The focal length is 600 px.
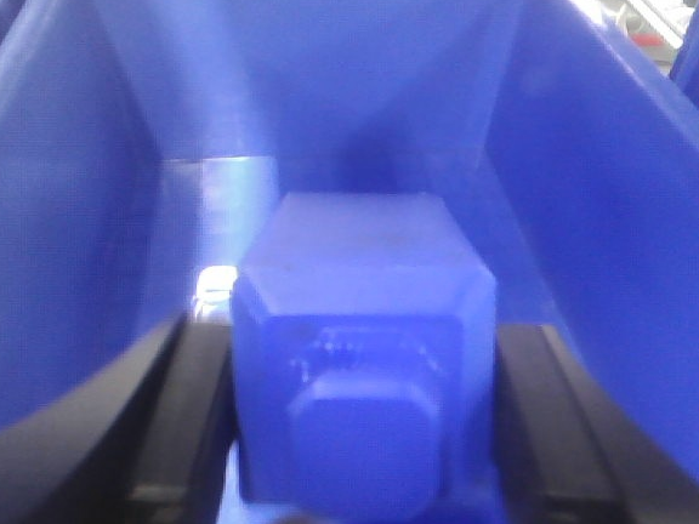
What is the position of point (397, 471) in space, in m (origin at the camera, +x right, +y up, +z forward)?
(0.008, -0.033, 0.098)

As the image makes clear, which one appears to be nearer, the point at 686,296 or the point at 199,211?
the point at 686,296

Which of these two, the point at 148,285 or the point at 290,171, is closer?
the point at 148,285

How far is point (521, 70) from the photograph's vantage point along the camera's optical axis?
453mm

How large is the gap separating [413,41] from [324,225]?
1.232 feet

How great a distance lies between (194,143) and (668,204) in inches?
13.90

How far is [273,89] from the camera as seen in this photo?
471mm

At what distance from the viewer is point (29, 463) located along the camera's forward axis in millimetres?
67

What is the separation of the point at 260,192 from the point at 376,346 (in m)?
0.41

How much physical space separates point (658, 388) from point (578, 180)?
134 millimetres

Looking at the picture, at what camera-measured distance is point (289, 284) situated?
0.318 ft

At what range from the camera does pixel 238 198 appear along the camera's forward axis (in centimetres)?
47.9

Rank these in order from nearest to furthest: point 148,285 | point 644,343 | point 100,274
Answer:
point 644,343 < point 100,274 < point 148,285

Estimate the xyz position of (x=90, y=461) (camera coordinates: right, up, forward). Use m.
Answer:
(-0.029, -0.023, 0.070)

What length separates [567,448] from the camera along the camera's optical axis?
79 mm

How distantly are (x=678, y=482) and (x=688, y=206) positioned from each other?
256mm

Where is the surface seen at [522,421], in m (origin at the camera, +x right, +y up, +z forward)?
(0.024, -0.022, 0.084)

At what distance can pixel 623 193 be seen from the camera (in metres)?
0.34

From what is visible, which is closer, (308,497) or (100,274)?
(308,497)

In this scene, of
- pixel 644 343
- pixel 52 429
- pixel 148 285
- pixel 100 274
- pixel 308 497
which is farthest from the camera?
pixel 148 285

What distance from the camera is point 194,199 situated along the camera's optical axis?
47.6 centimetres

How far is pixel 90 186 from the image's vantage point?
0.38 m
